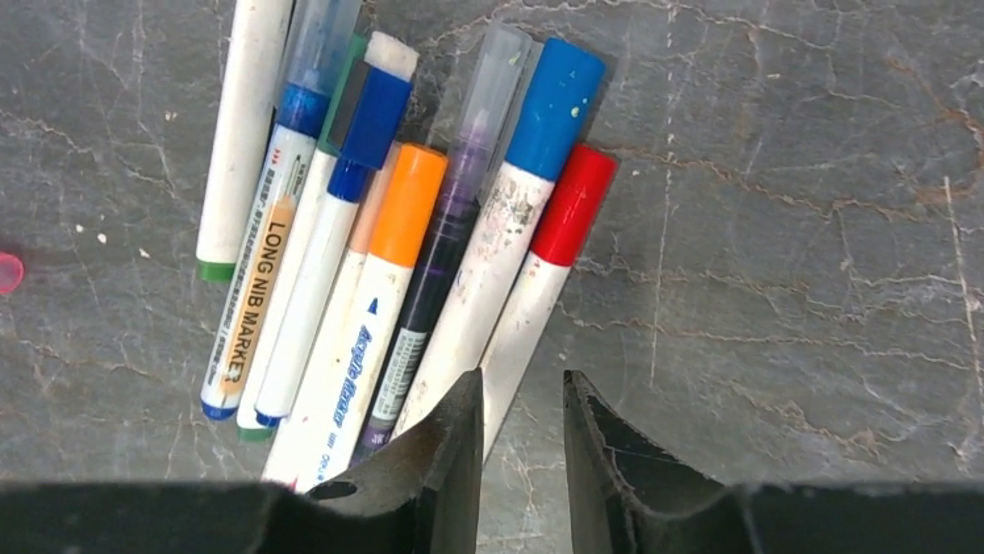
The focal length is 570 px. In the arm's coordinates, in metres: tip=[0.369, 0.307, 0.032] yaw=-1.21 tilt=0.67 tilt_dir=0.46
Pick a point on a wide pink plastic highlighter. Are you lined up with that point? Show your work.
Wide pink plastic highlighter: pixel (0, 270)
Going straight down, the gripper lands at: (528, 365)
Error right in the image ≈ -0.161 m
Error up in the image ≈ 0.026 m
Image right, in the arm's axes = (cos(yaw), sin(yaw)) = (cos(-1.21), sin(-1.21)) = (0.353, -0.936)
Image up, in the arm's axes = (-sin(yaw), cos(yaw)) = (0.936, 0.353)
Move = error right × image right + error up × image up = -0.161 × (0.353, -0.936) + 0.026 × (0.936, 0.353) = (-0.032, 0.160) m
New position = tip + move = (0.369, 0.307) + (-0.032, 0.160) = (0.337, 0.467) m
Distance to move = √((-0.032)² + 0.160²) = 0.163 m
Lined up (within 0.02 m)? 0.163 ≥ 0.02, so no
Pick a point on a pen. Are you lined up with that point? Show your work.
Pen: pixel (568, 69)
Going straight down, the gripper lands at: (528, 365)
Error right in the image ≈ 0.011 m
Error up in the image ≈ 0.077 m
Image right, in the arm's axes = (cos(yaw), sin(yaw)) = (cos(-1.21), sin(-1.21)) = (0.353, -0.936)
Image up, in the arm's axes = (-sin(yaw), cos(yaw)) = (0.936, 0.353)
Move = error right × image right + error up × image up = 0.011 × (0.353, -0.936) + 0.077 × (0.936, 0.353) = (0.076, 0.017) m
New position = tip + move = (0.369, 0.307) + (0.076, 0.017) = (0.445, 0.324) m
Distance to move = √(0.076² + 0.017²) = 0.078 m
Lined up (within 0.02 m)? 0.078 ≥ 0.02, so no
